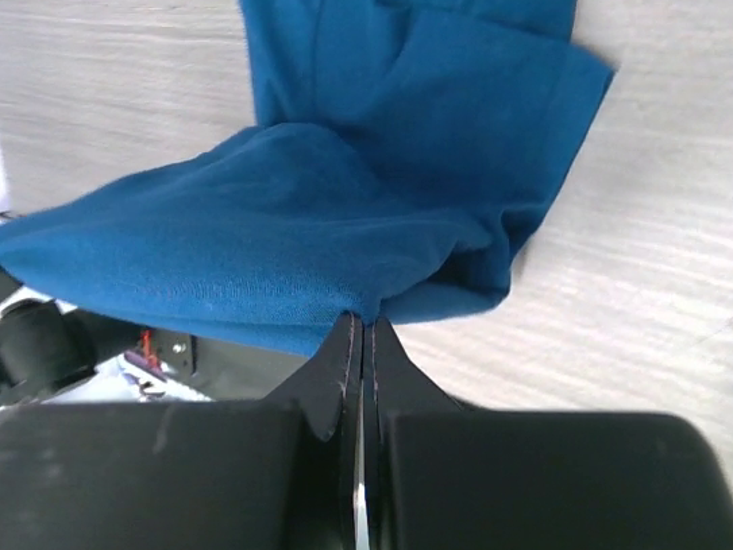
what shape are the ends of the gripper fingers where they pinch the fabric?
tapered, narrowing towards the tip
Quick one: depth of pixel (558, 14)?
approx. 26.2 centimeters
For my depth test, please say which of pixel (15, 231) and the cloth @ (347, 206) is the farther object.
the cloth @ (347, 206)
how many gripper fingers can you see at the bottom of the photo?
there are two gripper fingers.
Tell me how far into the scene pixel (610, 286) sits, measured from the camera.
approx. 29.7 centimeters
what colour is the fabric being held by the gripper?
the fabric is blue.
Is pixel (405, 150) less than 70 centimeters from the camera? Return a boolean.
true
